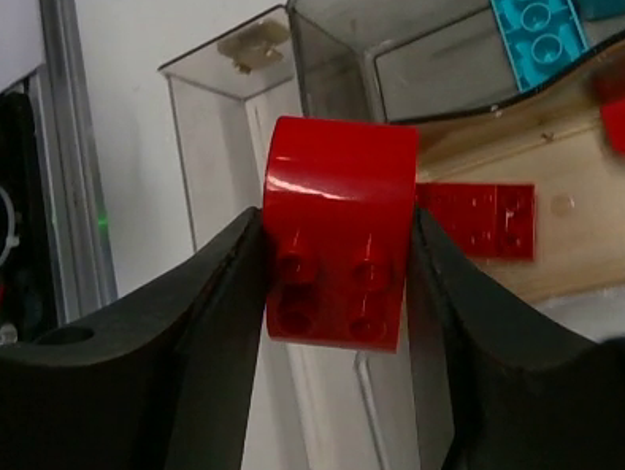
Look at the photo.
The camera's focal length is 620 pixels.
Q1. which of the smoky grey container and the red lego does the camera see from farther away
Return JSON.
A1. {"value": "smoky grey container"}

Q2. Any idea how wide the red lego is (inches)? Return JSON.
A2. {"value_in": 1.2}

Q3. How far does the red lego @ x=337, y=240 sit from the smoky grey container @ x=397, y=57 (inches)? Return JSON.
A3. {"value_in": 8.2}

